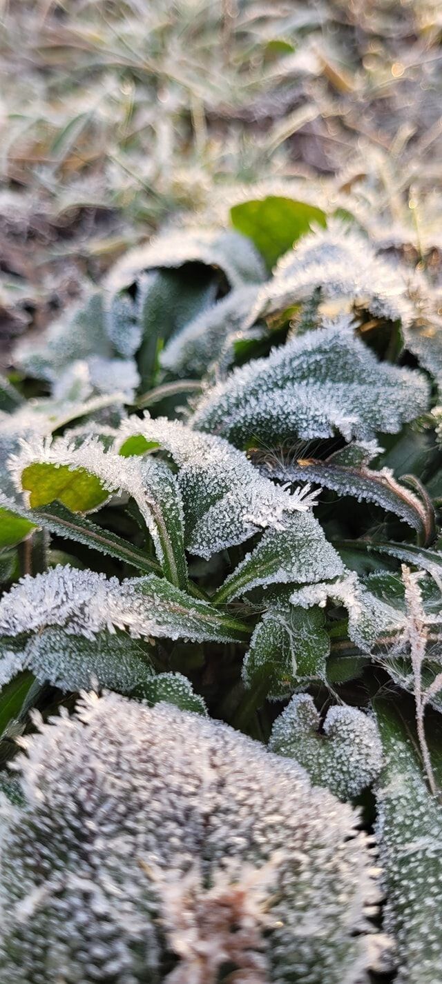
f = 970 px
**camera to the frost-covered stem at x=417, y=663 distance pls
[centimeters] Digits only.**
16.3

